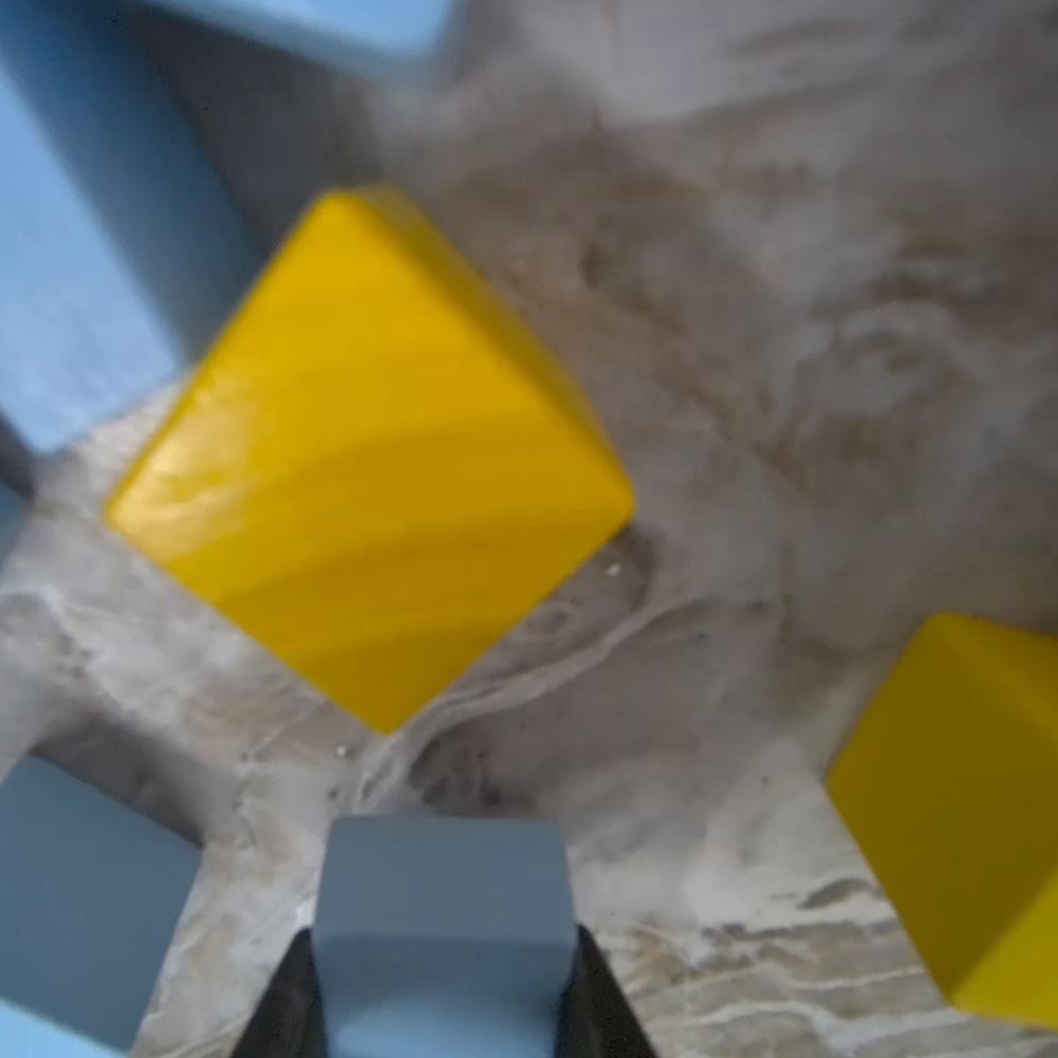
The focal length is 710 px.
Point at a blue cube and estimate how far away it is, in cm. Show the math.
Pixel: (447, 922)
Edges: (323, 1007), (559, 1007)
Span in pixels = 559 − 323 = 236 px
Actual span ≈ 2.7 cm
Distance = focal length × actual span / span in pixels = 710 × 2.7 / 236 = 8.1 cm
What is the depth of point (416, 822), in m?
0.087
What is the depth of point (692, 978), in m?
0.121
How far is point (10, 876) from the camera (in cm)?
9.0
